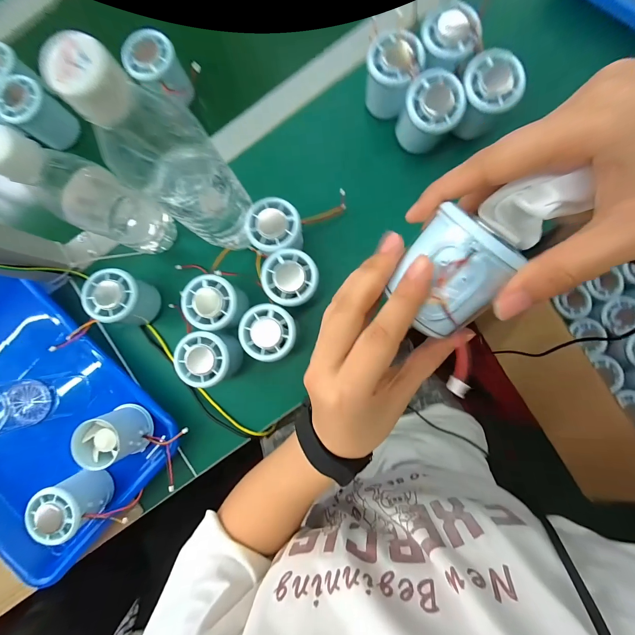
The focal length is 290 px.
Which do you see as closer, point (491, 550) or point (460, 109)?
point (491, 550)

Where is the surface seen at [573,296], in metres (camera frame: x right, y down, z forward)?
(0.392, -0.032, 0.447)

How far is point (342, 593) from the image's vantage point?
19.9 cm

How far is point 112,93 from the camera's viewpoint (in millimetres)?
150

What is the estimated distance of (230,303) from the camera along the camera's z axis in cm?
30.0

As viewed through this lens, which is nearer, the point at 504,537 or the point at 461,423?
the point at 504,537

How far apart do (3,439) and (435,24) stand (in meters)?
0.673

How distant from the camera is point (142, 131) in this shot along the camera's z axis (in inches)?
7.37

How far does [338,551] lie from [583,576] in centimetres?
15.4

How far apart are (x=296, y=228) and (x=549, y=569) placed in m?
0.321

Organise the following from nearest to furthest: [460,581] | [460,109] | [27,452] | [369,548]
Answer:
[460,581] → [369,548] → [460,109] → [27,452]

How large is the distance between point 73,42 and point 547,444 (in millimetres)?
681

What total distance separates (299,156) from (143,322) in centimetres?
29.5

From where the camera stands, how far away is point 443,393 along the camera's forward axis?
0.518 meters

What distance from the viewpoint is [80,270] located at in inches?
14.18

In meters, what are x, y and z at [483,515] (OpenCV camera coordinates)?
(0.127, 0.151, 0.223)

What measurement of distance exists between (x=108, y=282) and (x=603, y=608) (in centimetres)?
44.2

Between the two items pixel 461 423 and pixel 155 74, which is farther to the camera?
pixel 461 423

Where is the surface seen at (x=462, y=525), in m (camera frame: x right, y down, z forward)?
(0.110, 0.158, 0.222)

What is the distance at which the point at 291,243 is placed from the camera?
0.987ft

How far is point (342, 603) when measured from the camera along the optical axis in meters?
0.194

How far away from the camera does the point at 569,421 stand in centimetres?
44.5

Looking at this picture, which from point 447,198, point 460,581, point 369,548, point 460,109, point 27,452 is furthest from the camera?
point 27,452
